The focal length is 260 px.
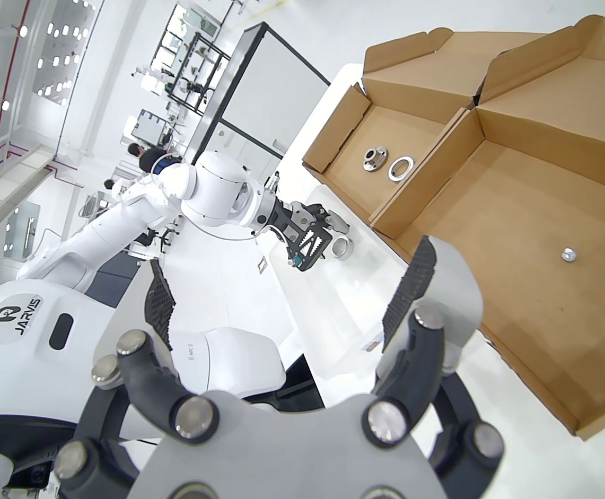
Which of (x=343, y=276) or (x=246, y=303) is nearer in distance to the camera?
(x=343, y=276)

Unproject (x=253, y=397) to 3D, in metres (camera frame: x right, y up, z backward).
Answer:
(-0.111, -0.325, -0.549)

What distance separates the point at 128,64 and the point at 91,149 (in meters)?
1.863

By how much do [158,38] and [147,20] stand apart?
0.320m

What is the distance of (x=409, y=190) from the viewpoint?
39.1 cm

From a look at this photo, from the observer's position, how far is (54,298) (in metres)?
0.399

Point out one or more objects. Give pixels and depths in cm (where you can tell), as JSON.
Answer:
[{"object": "flat ring", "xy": [401, 167]}, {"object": "flange", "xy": [374, 160], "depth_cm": 52.6}]

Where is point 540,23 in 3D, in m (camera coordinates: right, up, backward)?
(1.063, 1.003, -1.005)

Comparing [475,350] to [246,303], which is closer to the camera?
[475,350]

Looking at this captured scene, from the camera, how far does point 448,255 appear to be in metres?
0.085

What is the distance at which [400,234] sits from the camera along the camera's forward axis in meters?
0.436

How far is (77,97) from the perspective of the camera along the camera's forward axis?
4463 millimetres

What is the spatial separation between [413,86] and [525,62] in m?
0.166

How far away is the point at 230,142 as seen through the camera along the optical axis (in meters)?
1.001

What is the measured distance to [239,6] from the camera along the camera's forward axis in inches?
181.69

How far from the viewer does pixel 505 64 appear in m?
0.310

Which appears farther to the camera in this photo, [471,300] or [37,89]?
[37,89]

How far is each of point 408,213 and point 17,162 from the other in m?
7.168
